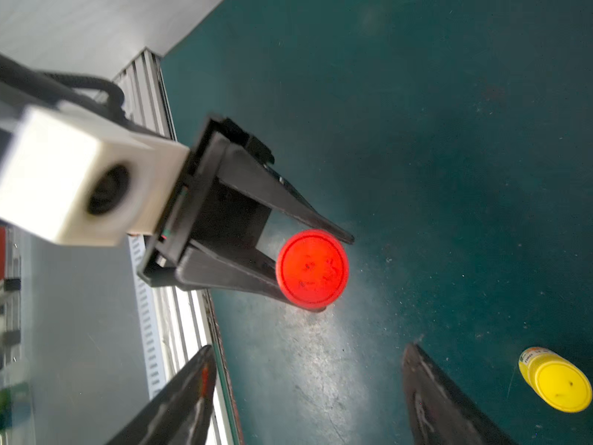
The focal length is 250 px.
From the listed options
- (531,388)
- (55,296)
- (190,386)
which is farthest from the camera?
(55,296)

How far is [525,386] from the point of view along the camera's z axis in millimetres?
220

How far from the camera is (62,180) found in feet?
0.21

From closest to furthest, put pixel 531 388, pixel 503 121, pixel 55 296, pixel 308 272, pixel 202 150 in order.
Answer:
pixel 308 272 < pixel 202 150 < pixel 531 388 < pixel 503 121 < pixel 55 296

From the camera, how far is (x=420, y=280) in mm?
266

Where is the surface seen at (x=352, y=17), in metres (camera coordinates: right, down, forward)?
(0.080, -0.273, 0.350)

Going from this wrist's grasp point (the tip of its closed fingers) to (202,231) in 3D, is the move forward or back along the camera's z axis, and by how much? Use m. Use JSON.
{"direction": "forward", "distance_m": 0.049}

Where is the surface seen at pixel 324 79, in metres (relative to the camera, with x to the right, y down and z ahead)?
(0.040, -0.191, 0.353)

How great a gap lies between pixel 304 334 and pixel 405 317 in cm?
12.0

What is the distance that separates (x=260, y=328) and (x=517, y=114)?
0.38 metres

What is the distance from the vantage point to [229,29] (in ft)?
1.49

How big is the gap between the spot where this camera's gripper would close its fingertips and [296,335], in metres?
0.23

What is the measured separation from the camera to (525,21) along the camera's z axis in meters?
0.26

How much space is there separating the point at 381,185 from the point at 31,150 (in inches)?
11.43

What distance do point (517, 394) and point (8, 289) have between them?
3.254ft

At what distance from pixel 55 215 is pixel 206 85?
46.8 cm

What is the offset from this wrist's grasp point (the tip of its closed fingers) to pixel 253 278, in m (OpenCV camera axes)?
(-0.026, -0.020, 0.041)

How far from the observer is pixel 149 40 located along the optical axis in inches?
19.50

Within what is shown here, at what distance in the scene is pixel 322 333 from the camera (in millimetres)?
302

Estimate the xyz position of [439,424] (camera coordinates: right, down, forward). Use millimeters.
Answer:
(43, 56, 74)

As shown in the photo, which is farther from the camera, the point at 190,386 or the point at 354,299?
the point at 354,299

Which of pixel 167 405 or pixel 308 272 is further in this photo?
pixel 308 272

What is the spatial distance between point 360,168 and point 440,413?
0.881ft

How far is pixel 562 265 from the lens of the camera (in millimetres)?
220

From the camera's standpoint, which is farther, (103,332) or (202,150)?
(103,332)

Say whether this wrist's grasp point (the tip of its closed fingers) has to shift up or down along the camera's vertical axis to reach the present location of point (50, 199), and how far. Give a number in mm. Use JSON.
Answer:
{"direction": "up", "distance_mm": 54}

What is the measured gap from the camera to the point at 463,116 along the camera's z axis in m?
0.27
